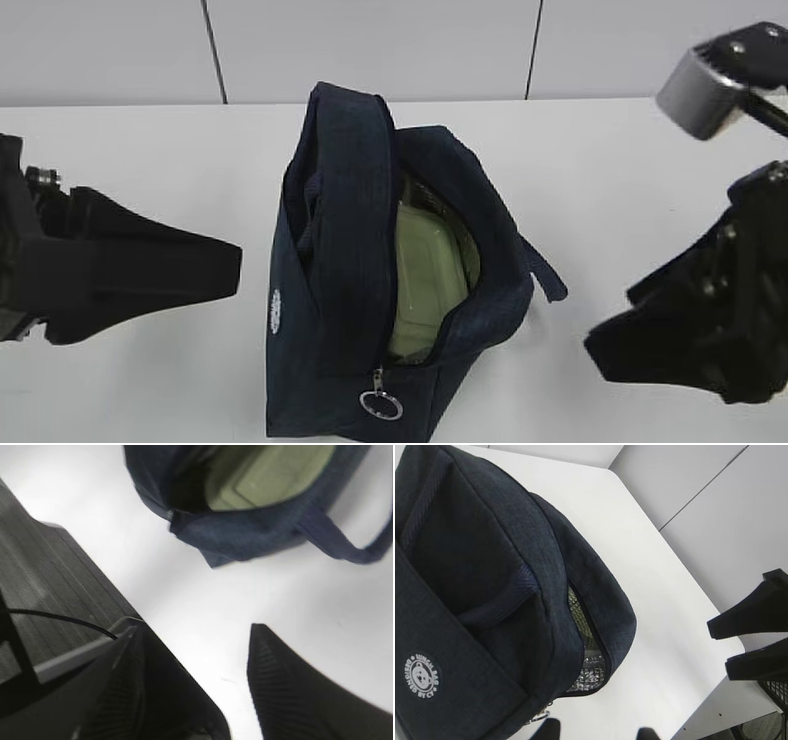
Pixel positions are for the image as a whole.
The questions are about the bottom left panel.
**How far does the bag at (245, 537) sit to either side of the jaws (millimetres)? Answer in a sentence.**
Compared with the fingertips, the bag at (245, 537) sits off to the side by 31 millimetres right.

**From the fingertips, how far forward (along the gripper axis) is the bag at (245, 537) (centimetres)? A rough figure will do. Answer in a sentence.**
The bag at (245, 537) lies ahead of the gripper tips, along the gripper axis, by 7 centimetres.

